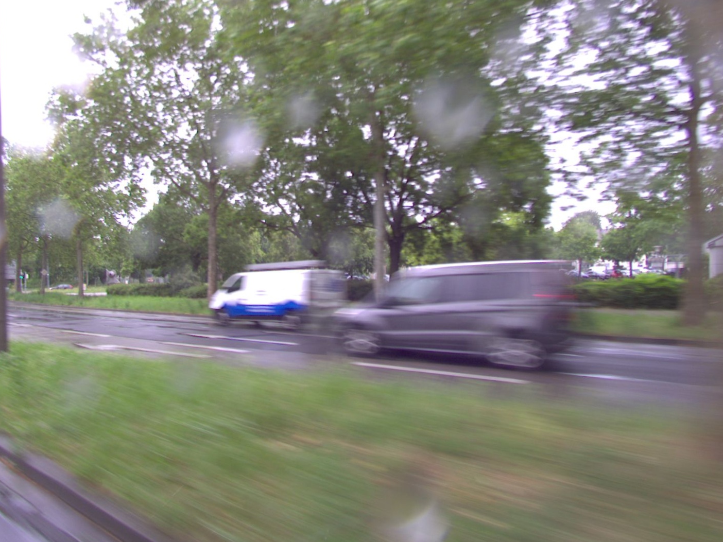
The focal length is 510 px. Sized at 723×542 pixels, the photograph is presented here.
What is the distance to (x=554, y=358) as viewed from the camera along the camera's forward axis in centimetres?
826

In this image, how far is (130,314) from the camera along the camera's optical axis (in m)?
28.3

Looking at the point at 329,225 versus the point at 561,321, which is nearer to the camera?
the point at 561,321

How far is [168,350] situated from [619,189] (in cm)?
1692

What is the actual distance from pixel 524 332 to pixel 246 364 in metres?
11.2

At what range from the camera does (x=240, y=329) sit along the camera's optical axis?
17375 millimetres

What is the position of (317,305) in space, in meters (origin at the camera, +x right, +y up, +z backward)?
(-1.34, -1.02, -15.51)

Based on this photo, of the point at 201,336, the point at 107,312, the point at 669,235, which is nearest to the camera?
the point at 201,336

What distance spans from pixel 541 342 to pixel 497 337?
2.28ft

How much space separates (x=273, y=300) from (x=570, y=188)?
10314 millimetres

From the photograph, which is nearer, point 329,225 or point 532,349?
point 532,349

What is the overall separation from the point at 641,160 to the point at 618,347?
12.8 metres

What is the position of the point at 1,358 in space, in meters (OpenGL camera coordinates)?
(-6.05, -1.43, -8.16)

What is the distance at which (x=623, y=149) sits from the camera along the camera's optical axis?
60.4ft

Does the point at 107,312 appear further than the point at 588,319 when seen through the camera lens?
Yes

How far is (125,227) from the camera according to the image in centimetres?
4326

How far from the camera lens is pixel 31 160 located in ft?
117

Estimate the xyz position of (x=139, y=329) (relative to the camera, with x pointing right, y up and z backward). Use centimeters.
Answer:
(-780, -199, -1746)

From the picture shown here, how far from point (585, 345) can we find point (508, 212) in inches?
975

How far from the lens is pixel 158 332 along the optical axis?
16.2m

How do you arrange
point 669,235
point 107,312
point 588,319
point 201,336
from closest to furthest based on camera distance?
1. point 588,319
2. point 201,336
3. point 107,312
4. point 669,235

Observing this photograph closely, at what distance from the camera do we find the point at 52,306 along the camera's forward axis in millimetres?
37520

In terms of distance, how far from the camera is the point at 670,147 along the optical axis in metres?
18.2
